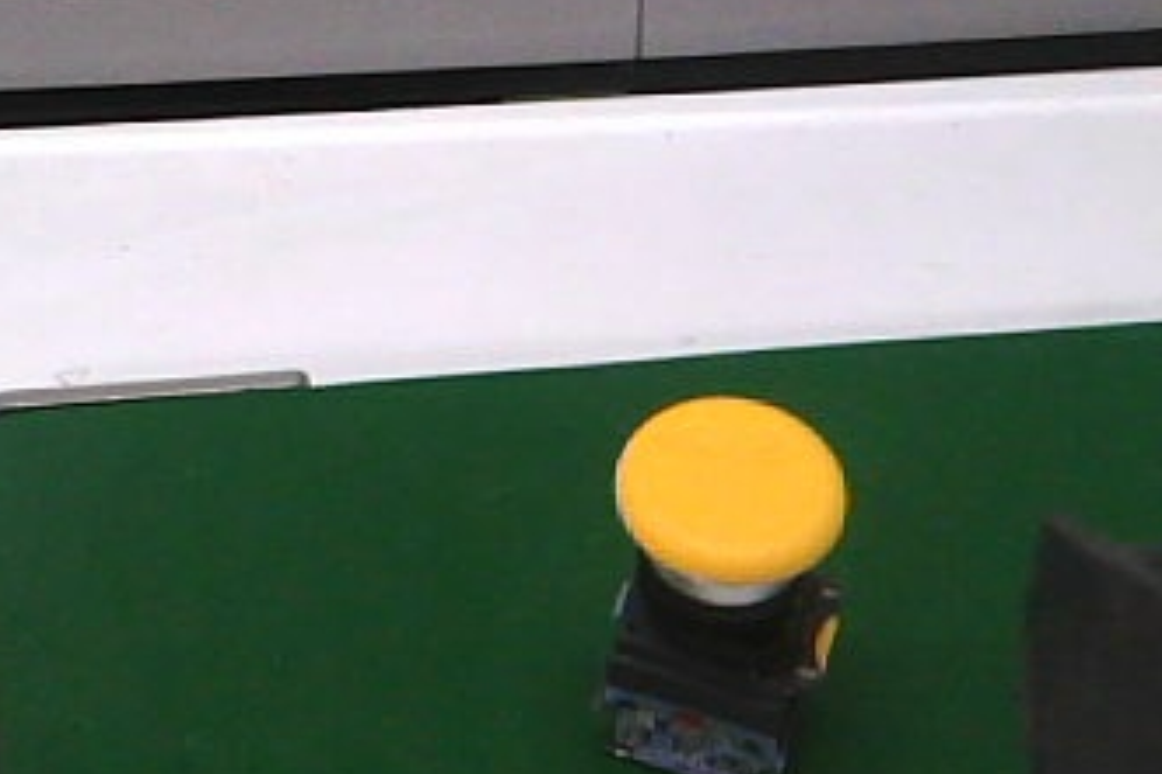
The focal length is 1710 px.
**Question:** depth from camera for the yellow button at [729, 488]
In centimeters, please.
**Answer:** 28.6

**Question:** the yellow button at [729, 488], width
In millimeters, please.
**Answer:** 38

